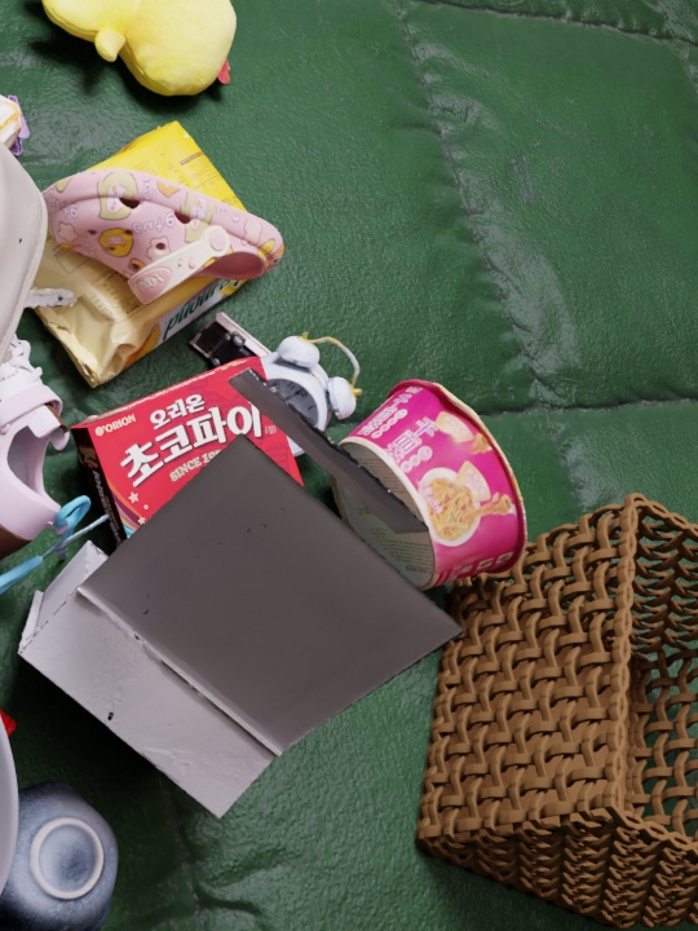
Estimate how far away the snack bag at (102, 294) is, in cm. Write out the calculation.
Edge pixels: (37, 316), (228, 182)
Physical size across the line of sight ~ 19.4 cm
Apparent size = sqrt((228 - 37)**2 + (316 - 182)**2) = 233 px
Focal length ~ 1190 px
Depth = focal length * physical size / apparent size = 1190 * 19.4 / 233 = 99.1 cm
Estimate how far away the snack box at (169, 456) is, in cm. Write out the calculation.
Edge pixels: (98, 498), (286, 434)
Physical size across the line of sight ~ 15.1 cm
Apparent size = sqrt((286 - 98)**2 + (498 - 434)**2) = 199 px
Depth = focal length * physical size / apparent size = 1190 * 15.1 / 199 = 90.3 cm
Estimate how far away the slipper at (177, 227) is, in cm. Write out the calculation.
Edge pixels: (44, 190), (257, 277)
Physical size across the line of sight ~ 17.4 cm
Apparent size = sqrt((257 - 44)**2 + (277 - 190)**2) = 230 px
Depth = focal length * physical size / apparent size = 1190 * 17.4 / 230 = 90.0 cm
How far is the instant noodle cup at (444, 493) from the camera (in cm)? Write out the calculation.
Edge pixels: (363, 419), (510, 566)
Physical size across the line of sight ~ 17.0 cm
Apparent size = sqrt((510 - 363)**2 + (566 - 419)**2) = 208 px
Depth = focal length * physical size / apparent size = 1190 * 17.0 / 208 = 97.3 cm
